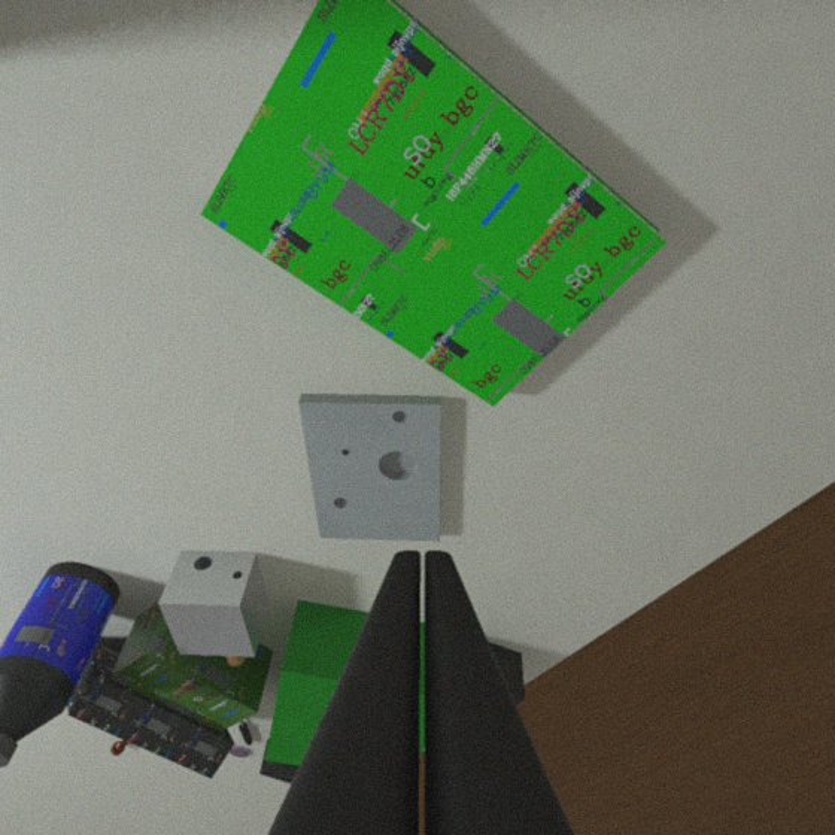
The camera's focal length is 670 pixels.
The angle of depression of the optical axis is 52°.
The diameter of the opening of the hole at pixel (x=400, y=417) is 1.1 cm.
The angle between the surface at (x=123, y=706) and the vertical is 44°.
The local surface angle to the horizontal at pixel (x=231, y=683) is 90°.
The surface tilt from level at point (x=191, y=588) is 90°.
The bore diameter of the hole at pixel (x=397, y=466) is 2.9 cm.
